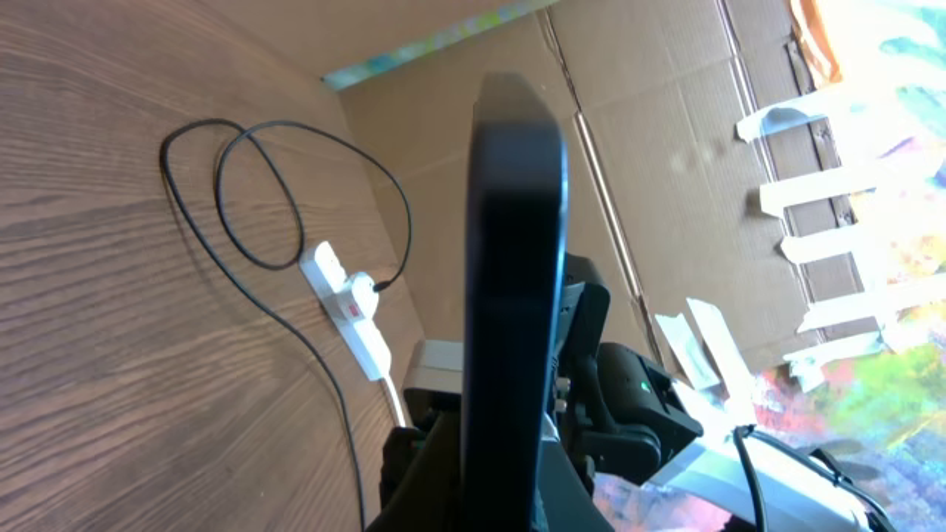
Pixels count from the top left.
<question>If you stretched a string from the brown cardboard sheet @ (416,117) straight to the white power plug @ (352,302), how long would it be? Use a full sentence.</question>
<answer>The white power plug @ (352,302) lies at a distance from the brown cardboard sheet @ (416,117) of about 52.6 centimetres.</answer>
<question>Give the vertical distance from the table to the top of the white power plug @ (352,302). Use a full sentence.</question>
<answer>Measured up from the table, the highest point of the white power plug @ (352,302) is at 5.7 centimetres.</answer>
